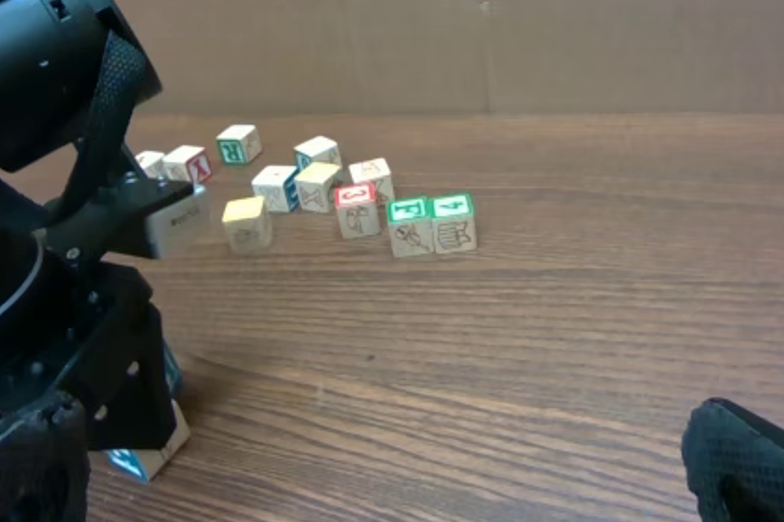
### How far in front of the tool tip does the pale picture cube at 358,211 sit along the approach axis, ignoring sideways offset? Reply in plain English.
Approx. 34.2 centimeters.

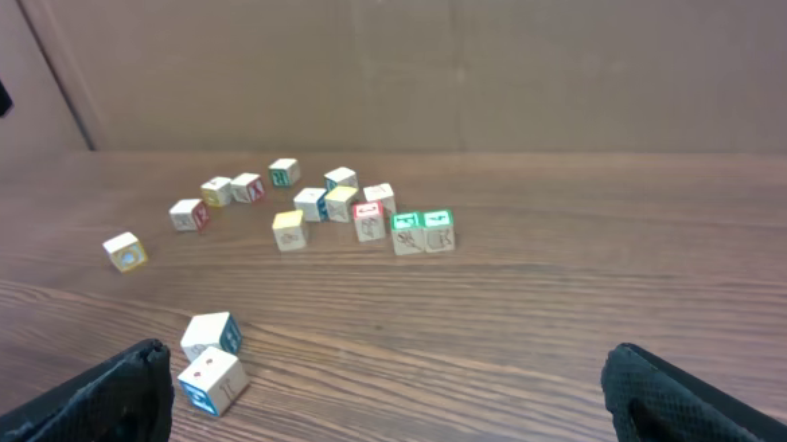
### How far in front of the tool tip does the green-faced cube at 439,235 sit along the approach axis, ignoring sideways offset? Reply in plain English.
Approx. 30.5 centimeters.

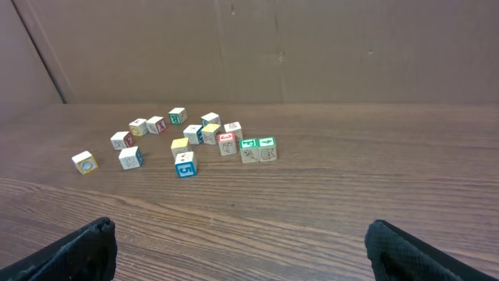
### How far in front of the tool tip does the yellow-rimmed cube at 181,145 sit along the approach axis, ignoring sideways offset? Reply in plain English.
Approx. 34.4 centimeters.

